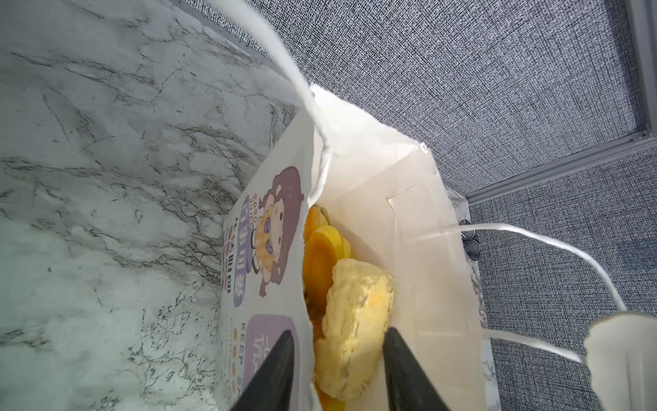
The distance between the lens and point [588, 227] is 64 cm.
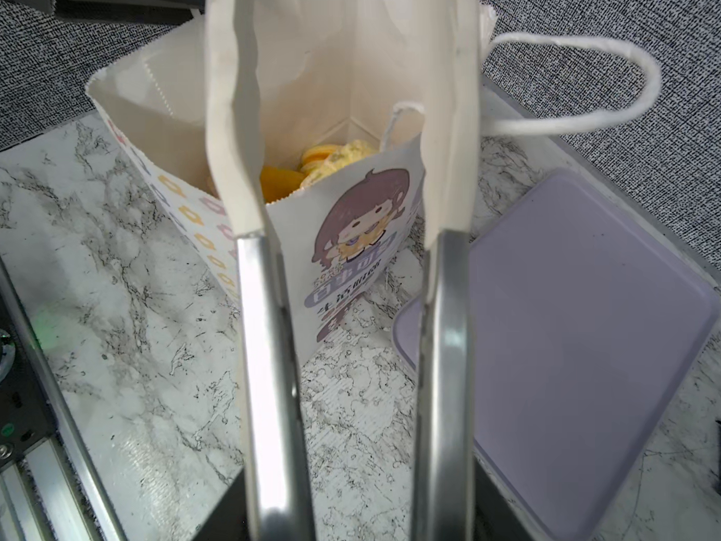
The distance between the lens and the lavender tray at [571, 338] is 43 cm.
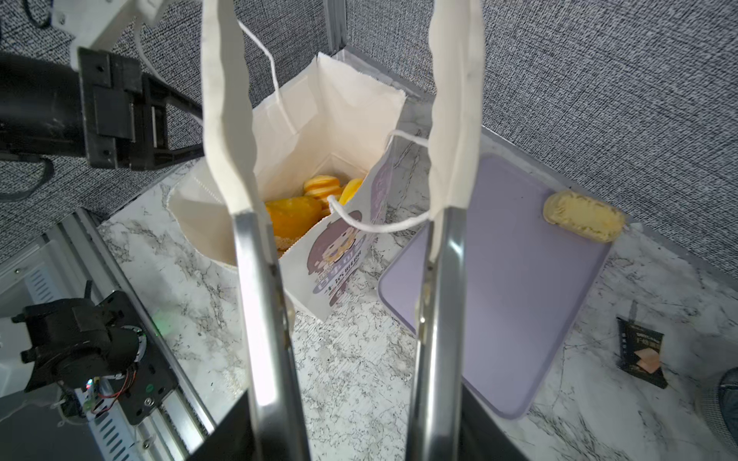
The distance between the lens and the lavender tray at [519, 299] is 43 cm.
